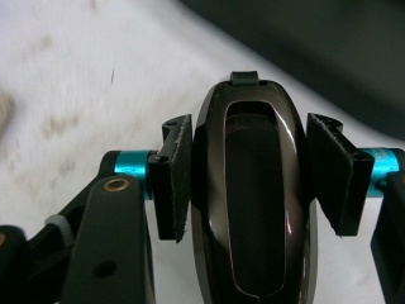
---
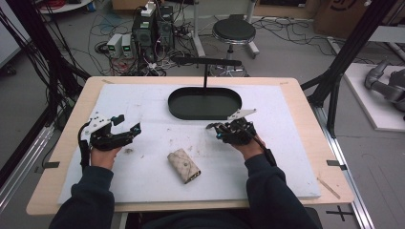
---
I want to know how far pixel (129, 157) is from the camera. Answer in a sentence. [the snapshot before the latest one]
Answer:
Its depth is about 8.6 centimetres.
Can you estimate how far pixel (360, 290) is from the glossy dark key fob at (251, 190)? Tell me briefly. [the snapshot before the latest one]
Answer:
approx 8.1 centimetres
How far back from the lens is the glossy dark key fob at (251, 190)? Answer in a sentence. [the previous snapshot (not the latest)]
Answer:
The camera is 9.3 centimetres from the glossy dark key fob at (251, 190).
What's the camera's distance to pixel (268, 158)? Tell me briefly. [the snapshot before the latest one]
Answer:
Somewhere near 9.6 centimetres.
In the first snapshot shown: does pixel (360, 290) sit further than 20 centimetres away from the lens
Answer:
nope
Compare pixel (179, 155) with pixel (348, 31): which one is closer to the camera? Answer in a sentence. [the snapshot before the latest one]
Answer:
The nearer one is pixel (179, 155).
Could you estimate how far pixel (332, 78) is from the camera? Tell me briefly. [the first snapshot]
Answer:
Maybe 15.5 centimetres.
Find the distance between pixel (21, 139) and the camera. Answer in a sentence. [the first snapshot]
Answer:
Pixel (21, 139) sits about 17.1 centimetres away.
